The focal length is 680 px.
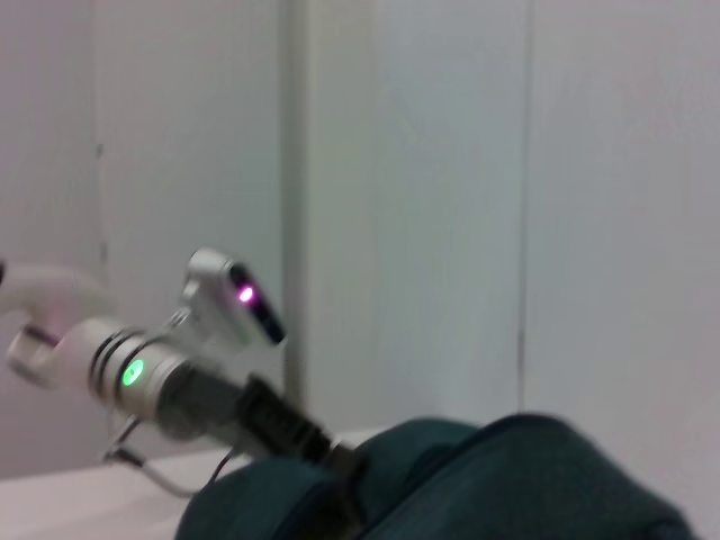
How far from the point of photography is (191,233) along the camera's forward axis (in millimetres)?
1492

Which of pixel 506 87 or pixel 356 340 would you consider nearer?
pixel 506 87

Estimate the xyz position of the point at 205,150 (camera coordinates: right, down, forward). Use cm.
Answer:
(-35.2, -26.5, 148.4)

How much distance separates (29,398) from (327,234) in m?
0.712

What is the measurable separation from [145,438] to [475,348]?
98.0 cm

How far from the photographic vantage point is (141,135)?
57.49 inches

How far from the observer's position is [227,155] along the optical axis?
1.493m

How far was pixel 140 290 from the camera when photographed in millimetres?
1474

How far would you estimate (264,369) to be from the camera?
155.1 cm

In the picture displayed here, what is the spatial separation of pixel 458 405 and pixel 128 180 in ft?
3.105

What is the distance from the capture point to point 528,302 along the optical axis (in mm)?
714

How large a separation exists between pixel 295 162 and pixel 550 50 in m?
0.933

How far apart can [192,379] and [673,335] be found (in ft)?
1.274

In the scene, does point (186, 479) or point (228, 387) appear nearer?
point (228, 387)

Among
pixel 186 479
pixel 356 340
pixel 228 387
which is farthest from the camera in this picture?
pixel 356 340

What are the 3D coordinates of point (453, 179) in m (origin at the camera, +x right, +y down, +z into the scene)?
(0.107, -0.115, 0.842)

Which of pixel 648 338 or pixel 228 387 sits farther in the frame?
pixel 648 338

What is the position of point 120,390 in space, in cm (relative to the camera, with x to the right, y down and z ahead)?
(-15.2, 7.4, 42.4)

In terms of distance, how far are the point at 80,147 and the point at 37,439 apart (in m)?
0.620

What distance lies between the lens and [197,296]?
0.460m

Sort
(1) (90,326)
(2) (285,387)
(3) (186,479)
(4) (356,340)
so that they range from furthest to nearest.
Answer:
(2) (285,387) → (4) (356,340) → (3) (186,479) → (1) (90,326)

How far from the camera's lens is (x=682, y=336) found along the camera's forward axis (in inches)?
21.85

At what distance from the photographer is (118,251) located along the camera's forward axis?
4.788 feet
